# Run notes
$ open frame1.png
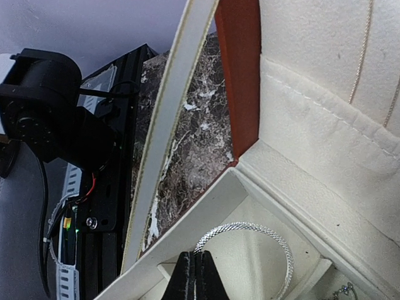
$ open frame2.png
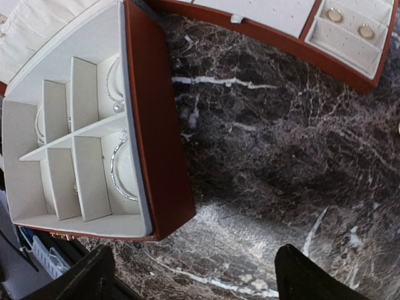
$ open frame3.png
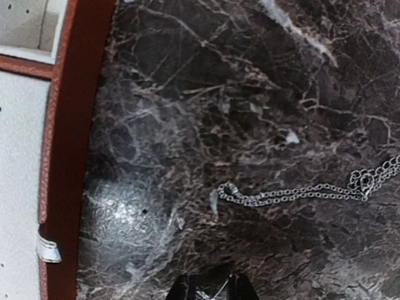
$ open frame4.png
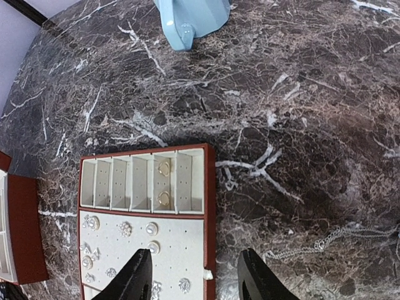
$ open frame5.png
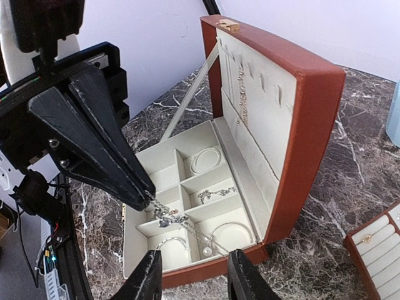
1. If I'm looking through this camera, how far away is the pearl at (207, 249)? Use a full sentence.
The camera is separated from the pearl at (207, 249) by 26.3 centimetres.
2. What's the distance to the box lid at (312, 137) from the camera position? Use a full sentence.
In camera coordinates, the box lid at (312, 137) has a depth of 10.3 centimetres.
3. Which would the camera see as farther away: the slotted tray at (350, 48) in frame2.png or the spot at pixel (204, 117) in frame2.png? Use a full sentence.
Of the slotted tray at (350, 48) in frame2.png and the spot at pixel (204, 117) in frame2.png, the one sitting further away is the spot at pixel (204, 117) in frame2.png.
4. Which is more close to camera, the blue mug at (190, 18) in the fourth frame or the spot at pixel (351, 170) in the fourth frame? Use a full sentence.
Between the blue mug at (190, 18) in the fourth frame and the spot at pixel (351, 170) in the fourth frame, the one more in the foreground is the spot at pixel (351, 170) in the fourth frame.
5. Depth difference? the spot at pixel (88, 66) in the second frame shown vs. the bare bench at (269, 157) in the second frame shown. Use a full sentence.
From the viewpoint, the spot at pixel (88, 66) in the second frame shown is farther than the bare bench at (269, 157) in the second frame shown by approximately 4.4 centimetres.
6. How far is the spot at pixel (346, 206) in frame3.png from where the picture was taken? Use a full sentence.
The picture puts the spot at pixel (346, 206) in frame3.png at a depth of 9.8 centimetres.
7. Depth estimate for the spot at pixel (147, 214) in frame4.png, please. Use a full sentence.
From the look of it, the spot at pixel (147, 214) in frame4.png is 18.1 centimetres from the camera.
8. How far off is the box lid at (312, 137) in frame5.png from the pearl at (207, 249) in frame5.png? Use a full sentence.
Going straight from the pearl at (207, 249) in frame5.png to the box lid at (312, 137) in frame5.png covers 21.7 centimetres.
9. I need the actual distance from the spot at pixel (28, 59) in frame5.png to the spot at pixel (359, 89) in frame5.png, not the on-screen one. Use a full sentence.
The actual distance between the spot at pixel (28, 59) in frame5.png and the spot at pixel (359, 89) in frame5.png is close to 50.4 centimetres.
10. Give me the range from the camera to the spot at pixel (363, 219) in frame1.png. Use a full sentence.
From the look of it, the spot at pixel (363, 219) in frame1.png is 8.1 centimetres from the camera.
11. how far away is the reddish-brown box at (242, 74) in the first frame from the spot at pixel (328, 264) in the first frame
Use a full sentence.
The estimated distance from the reddish-brown box at (242, 74) in the first frame to the spot at pixel (328, 264) in the first frame is 11.0 centimetres.
